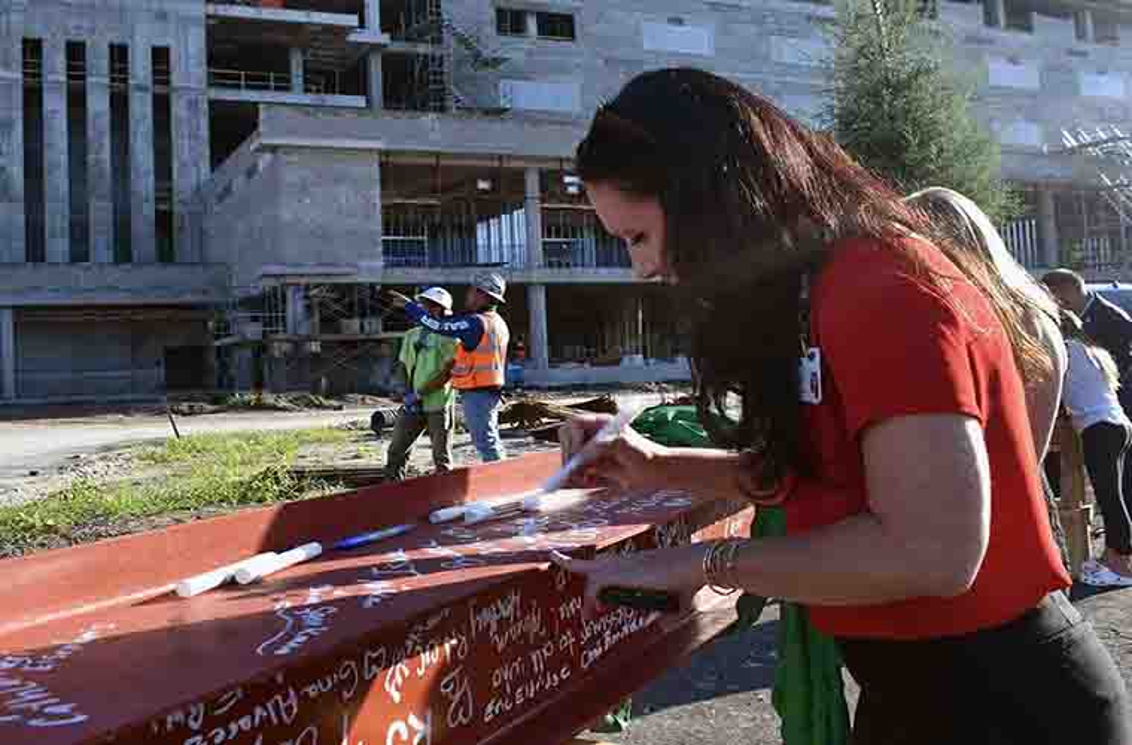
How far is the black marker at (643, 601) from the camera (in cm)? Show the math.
Edges: (597, 596), (680, 603)
Actual span across the view ≈ 12.4 cm
Span in the image = √((680 - 597)² + (603 - 596)²) = 83 px
Focal length ≈ 940 px
Depth = focal length · actual span / span in the image = 940 · 12.4 / 83 = 140.4 cm
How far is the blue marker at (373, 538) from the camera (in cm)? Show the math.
Edges: (332, 547), (414, 527)
Actual span across the view ≈ 25.2 cm
Span in the image = √((414 - 332)² + (547 - 527)²) = 84 px
Depth = focal length · actual span / span in the image = 940 · 25.2 / 84 = 282.0 cm
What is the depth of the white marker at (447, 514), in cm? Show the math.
Edges: (428, 519), (466, 509)
Actual span across the view ≈ 13.4 cm
Span in the image = √((466 - 428)² + (519 - 509)²) = 39 px
Depth = focal length · actual span / span in the image = 940 · 13.4 / 39 = 323.0 cm
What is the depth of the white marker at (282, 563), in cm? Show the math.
Edges: (233, 578), (320, 543)
Actual span across the view ≈ 24.5 cm
Span in the image = √((320 - 233)² + (578 - 543)²) = 94 px
Depth = focal length · actual span / span in the image = 940 · 24.5 / 94 = 245.0 cm
